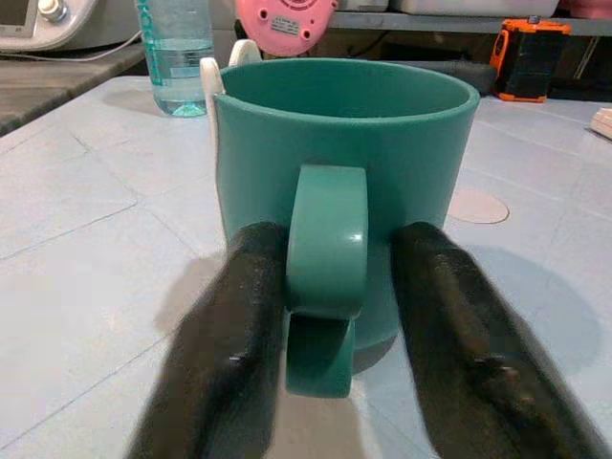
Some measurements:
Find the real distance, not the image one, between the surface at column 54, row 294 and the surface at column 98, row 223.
About 2.3 inches.
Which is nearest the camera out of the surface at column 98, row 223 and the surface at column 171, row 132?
The surface at column 98, row 223.
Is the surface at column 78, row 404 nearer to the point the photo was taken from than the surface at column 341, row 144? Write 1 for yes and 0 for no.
0
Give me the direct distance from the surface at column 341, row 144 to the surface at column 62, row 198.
About 8.6 inches.
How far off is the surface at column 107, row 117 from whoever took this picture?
About 15.1 inches.
